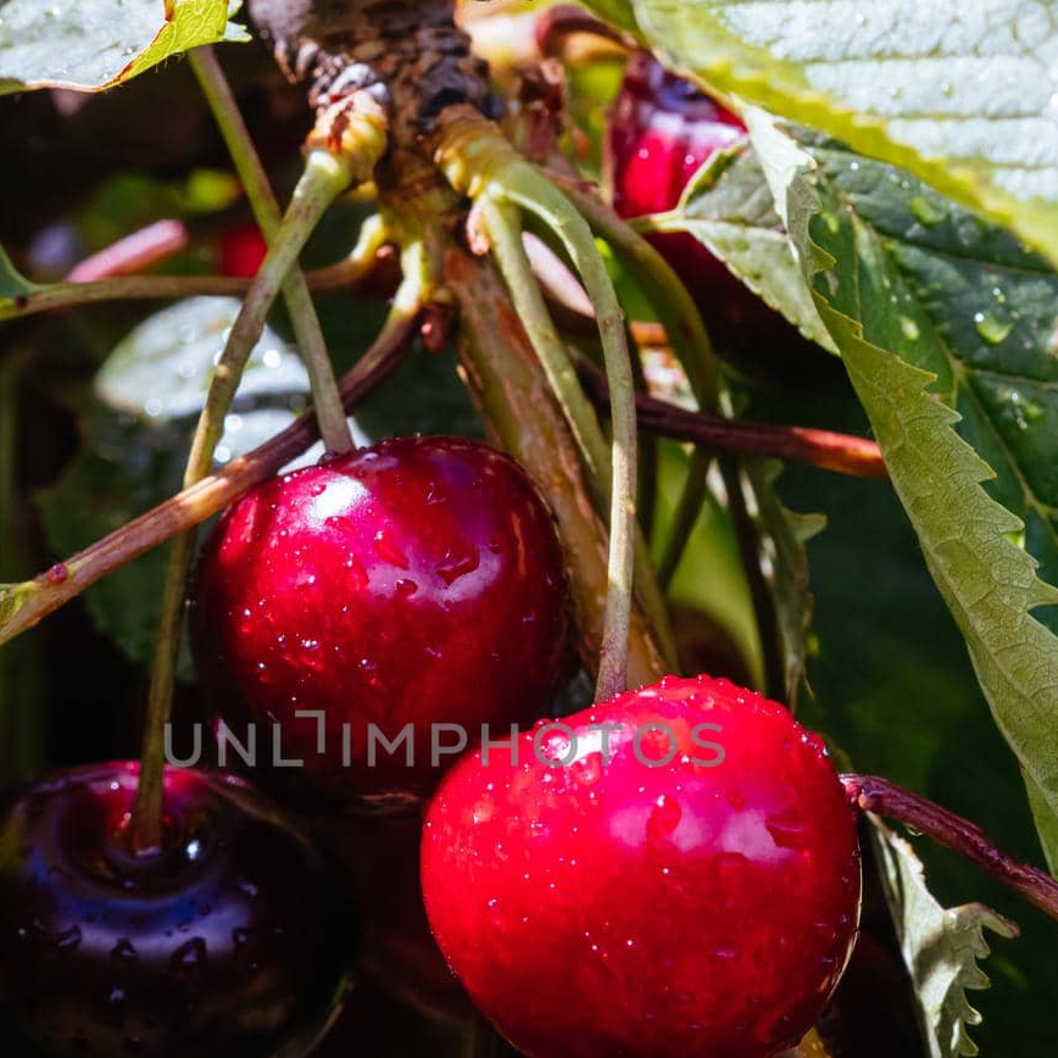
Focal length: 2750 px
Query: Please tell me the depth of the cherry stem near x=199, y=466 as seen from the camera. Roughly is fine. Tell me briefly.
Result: The depth is 16 cm.
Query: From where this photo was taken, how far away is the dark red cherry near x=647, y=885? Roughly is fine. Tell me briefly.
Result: It's 14 cm away.
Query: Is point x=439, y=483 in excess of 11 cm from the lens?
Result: Yes.
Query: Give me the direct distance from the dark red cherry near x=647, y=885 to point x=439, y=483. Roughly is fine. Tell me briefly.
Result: Looks like 3 cm.
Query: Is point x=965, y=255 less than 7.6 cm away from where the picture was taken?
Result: No.
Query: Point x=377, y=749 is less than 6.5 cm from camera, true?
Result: No.
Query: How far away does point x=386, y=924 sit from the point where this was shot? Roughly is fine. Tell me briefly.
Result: Depth: 21 cm.
